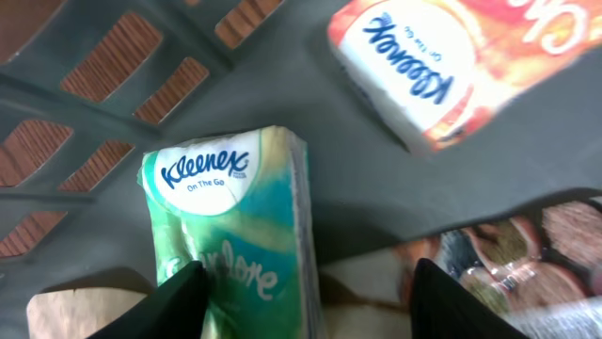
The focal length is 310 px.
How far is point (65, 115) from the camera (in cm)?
7.8
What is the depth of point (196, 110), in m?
0.108
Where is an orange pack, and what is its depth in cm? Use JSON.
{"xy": [439, 56], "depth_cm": 8.0}
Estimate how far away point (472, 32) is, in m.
0.079
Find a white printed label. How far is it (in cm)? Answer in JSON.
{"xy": [205, 172], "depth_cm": 8.5}
